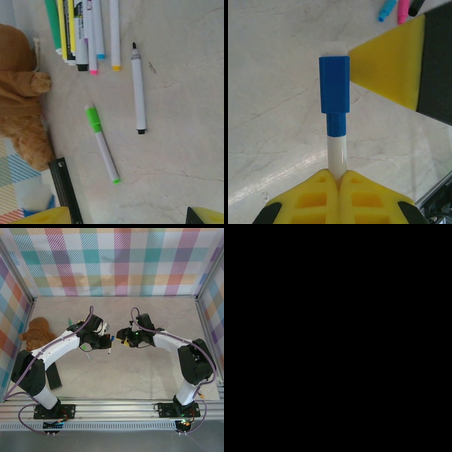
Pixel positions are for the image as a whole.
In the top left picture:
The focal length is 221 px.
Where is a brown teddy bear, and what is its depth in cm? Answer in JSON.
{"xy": [12, 89], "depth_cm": 41.9}
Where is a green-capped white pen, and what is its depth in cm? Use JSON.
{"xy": [103, 148], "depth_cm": 29.7}
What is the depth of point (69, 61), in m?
0.310
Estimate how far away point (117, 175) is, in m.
0.290
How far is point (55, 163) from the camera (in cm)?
44.8
